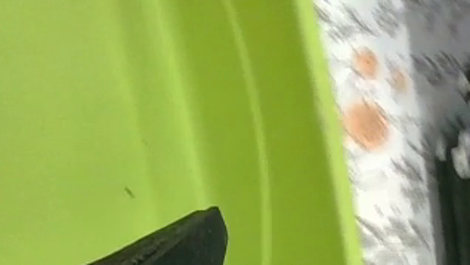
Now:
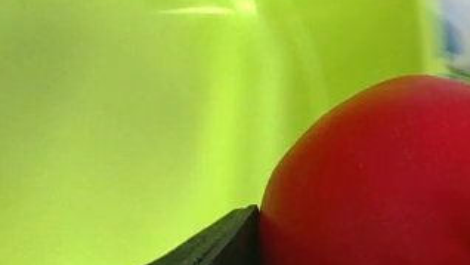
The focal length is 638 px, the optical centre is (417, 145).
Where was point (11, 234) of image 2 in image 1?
out of view
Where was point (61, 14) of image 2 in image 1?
out of view
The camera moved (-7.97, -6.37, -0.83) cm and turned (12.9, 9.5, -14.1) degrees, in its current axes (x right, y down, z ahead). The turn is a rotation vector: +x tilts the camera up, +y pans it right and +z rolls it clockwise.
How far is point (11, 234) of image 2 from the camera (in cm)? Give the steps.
In image 1: out of view, so can't triangulate
Depth by eye: about 20.4 cm
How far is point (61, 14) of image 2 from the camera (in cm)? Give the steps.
In image 1: out of view, so can't triangulate
Depth by eye: about 22.5 cm
